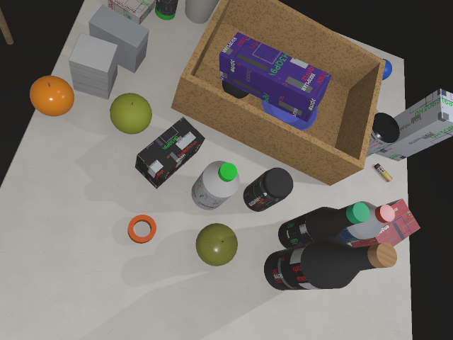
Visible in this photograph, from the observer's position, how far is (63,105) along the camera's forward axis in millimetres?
630

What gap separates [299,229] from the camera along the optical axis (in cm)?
64.1

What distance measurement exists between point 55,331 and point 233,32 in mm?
731

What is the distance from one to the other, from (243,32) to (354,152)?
40.6 centimetres

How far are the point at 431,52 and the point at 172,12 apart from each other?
7.349ft

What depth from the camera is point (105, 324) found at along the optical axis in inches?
22.89

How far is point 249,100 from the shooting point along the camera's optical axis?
2.662ft

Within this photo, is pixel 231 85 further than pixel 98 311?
Yes

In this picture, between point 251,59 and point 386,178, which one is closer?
point 251,59

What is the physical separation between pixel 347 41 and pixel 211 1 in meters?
0.322

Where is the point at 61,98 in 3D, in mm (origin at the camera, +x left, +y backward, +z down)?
(294, -623, -128)

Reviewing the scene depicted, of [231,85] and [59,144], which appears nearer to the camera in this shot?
[59,144]

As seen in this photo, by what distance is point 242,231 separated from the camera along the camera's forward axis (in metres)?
0.705

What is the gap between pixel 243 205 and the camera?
72.4 centimetres

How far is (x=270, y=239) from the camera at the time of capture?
28.22 inches

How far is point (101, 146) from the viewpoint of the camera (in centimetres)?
67.7

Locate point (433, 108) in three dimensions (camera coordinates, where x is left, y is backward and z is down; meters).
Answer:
(-0.431, -0.726, -0.128)
